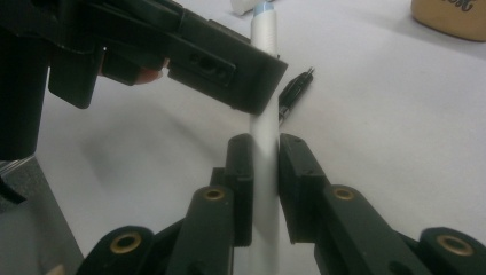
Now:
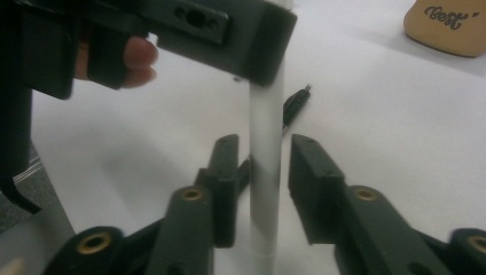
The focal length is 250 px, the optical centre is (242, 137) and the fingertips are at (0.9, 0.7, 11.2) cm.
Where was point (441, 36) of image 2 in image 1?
[451, 19]
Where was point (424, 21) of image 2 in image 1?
[433, 3]
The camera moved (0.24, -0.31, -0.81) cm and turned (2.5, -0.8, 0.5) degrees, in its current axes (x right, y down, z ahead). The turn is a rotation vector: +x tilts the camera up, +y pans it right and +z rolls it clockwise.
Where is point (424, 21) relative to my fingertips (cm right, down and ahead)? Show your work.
In image 1: (433, 3)
Lens distortion: small
With the camera's turn undone = (433, 3) rotated by (-2.5, 0.8, -0.5) degrees = (433, 14)
Parallax in x = 433 - 424 = 9 px, too small to triangulate
Depth by eye ≈ 23.2 cm
Right of the camera ≈ 17.1 cm
Down from the camera ≈ -10.9 cm
Offset = (right, down, depth) - fingertips = (17.1, -10.9, 23.2) - (0.9, 0.7, 11.2) = (16.2, -11.6, 12.0) cm
Would the fingertips close on that exact spot? no
